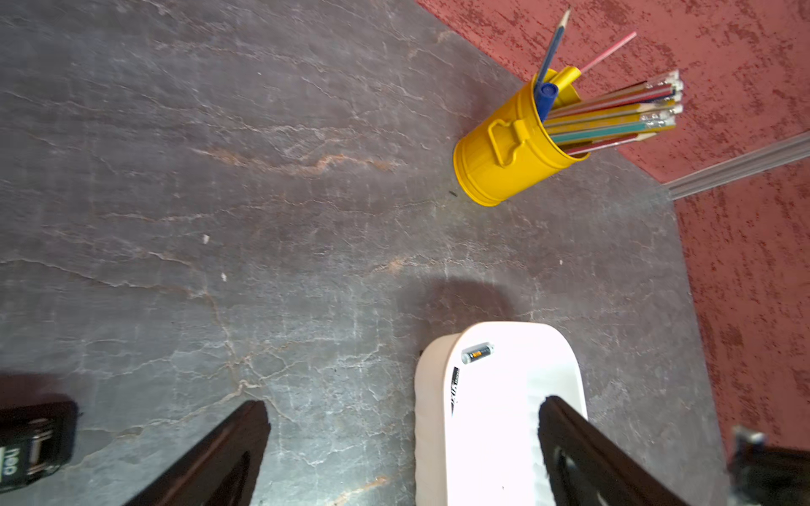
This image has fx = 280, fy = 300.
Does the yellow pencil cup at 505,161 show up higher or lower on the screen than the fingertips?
higher
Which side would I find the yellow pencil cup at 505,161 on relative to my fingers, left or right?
right
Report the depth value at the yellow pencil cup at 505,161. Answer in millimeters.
285 mm
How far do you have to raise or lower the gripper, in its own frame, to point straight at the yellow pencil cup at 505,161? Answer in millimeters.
up: 34 mm
